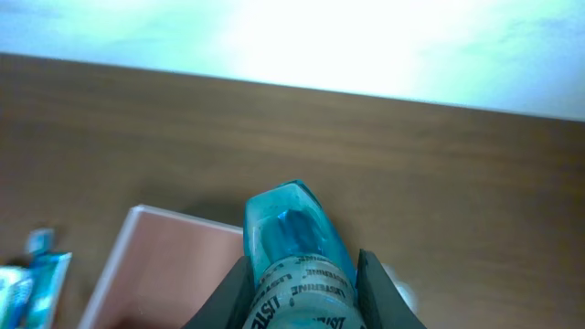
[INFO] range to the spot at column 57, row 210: 504 mm
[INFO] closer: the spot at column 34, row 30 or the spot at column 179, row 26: The spot at column 179, row 26
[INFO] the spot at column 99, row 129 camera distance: 567 mm
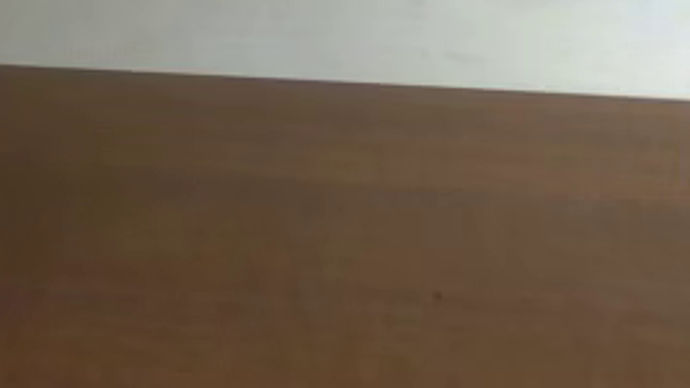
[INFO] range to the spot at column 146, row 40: 662 mm
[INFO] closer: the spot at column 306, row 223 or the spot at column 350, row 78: The spot at column 306, row 223
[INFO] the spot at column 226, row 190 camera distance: 506 mm
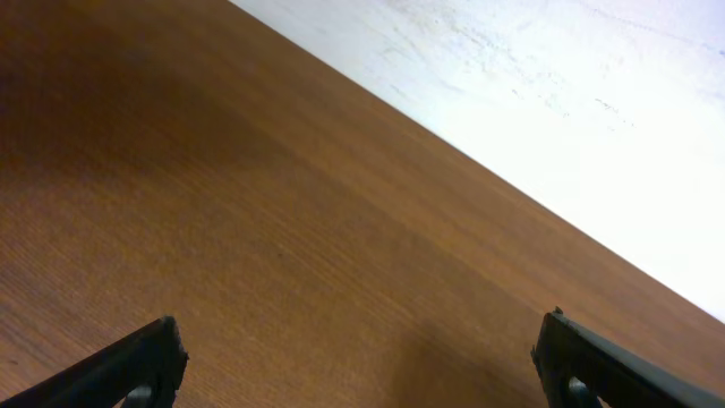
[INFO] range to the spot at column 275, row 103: 432 mm
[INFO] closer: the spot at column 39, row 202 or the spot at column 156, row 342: The spot at column 156, row 342
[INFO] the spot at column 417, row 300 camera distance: 358 mm
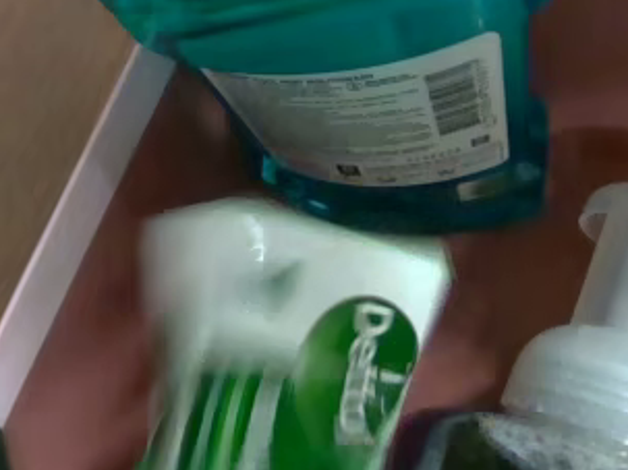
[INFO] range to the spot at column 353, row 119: 144 mm
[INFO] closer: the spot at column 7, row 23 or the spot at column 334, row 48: The spot at column 334, row 48
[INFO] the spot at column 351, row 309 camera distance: 120 mm
